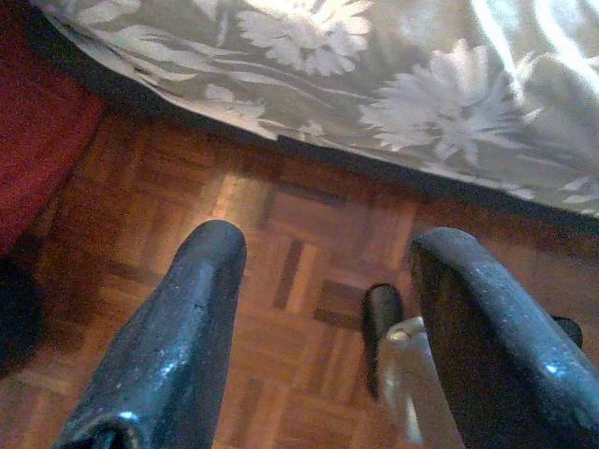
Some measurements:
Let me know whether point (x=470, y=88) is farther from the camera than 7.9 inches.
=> Yes.
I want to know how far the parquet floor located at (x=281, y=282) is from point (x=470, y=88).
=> 18.3 inches.
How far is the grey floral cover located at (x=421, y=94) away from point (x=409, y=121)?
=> 2.0 inches.
